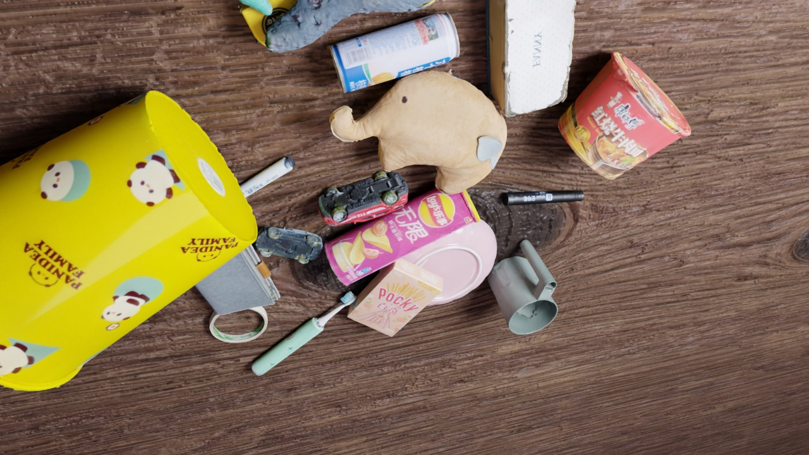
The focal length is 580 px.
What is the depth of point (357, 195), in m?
0.744
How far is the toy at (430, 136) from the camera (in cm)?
69.1
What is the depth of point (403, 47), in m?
0.608
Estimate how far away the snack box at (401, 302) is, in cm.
89.0
